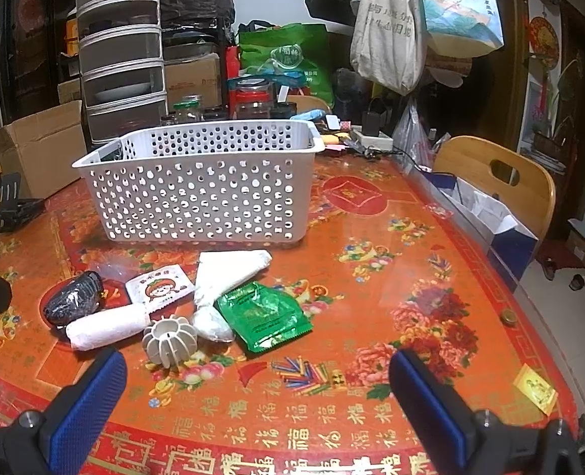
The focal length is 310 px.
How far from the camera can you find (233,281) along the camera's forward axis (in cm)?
29.1

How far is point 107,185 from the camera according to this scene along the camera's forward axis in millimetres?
316

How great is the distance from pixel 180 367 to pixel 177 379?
1.2 centimetres

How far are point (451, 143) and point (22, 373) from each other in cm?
100.0

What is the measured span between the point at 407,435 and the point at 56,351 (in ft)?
1.028

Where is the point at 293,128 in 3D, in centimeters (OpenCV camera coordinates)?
(0.5, -17.7, 48.1)

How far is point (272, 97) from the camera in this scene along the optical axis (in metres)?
0.774

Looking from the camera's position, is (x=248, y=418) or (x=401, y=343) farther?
(x=401, y=343)

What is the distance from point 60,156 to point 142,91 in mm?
289

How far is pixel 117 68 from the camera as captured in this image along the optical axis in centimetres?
61.3

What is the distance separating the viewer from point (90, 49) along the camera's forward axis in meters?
0.576

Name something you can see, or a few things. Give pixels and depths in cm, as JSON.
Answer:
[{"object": "green foil packet", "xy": [264, 317], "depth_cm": 25.9}, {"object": "white roll", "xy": [108, 325], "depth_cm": 22.0}, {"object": "white cartoon-printed pouch", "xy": [161, 290], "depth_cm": 28.9}, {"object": "white cone-shaped bag", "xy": [226, 275], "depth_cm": 29.4}, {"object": "ribbed white ball", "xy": [168, 343], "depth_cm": 20.7}, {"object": "white perforated basket", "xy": [201, 191], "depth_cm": 32.5}]

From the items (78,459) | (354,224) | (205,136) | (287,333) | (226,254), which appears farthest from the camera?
(205,136)

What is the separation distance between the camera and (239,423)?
0.608 feet

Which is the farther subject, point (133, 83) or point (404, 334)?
point (133, 83)

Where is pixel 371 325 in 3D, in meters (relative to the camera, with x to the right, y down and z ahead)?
(0.074, 0.080, 0.273)

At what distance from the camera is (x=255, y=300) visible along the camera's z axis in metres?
0.273

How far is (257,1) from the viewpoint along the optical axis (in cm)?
123.8
